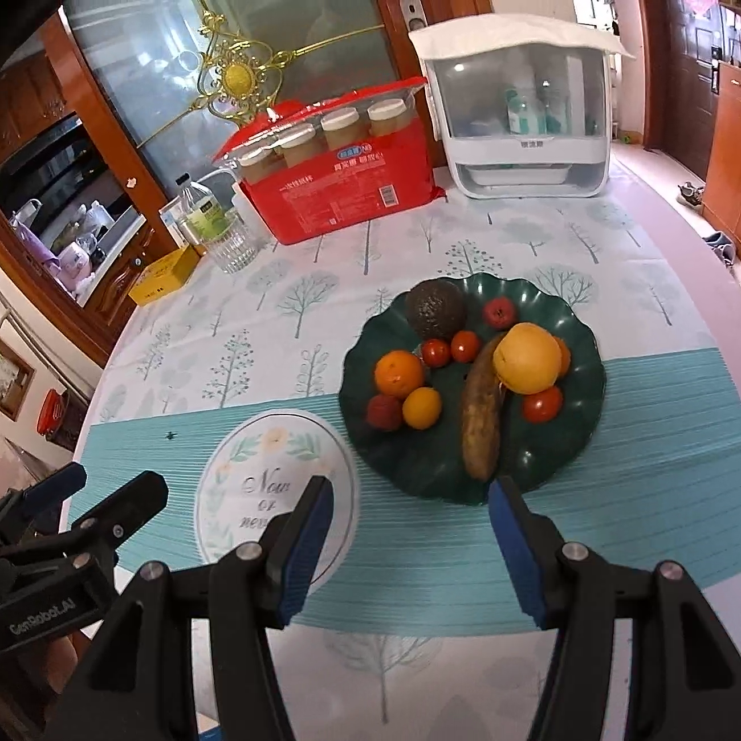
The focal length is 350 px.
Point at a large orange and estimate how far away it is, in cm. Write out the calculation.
Location: (398, 371)
Opposite edges: (378, 389), (418, 358)
Apparent span = √((418 - 378)² + (389 - 358)²) = 51 px
True span ≈ 4.5 cm
Depth = focal length · true span / apparent span = 350 · 4.5 / 51 = 30.9 cm
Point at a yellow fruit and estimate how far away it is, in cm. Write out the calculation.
Location: (528, 356)
Opposite edges: (501, 340), (555, 380)
Apparent span = √((555 - 501)² + (380 - 340)²) = 67 px
True span ≈ 5.0 cm
Depth = focal length · true span / apparent span = 350 · 5.0 / 67 = 26.1 cm
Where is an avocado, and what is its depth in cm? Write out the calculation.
Location: (436, 304)
Opposite edges: (405, 307), (466, 311)
Apparent span = √((466 - 405)² + (311 - 307)²) = 61 px
True span ≈ 5.8 cm
Depth = focal length · true span / apparent span = 350 · 5.8 / 61 = 33.3 cm
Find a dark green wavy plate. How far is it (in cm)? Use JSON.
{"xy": [423, 461], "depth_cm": 28.3}
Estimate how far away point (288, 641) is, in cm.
23.4
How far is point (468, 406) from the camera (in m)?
0.271
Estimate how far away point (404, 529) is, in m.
0.270
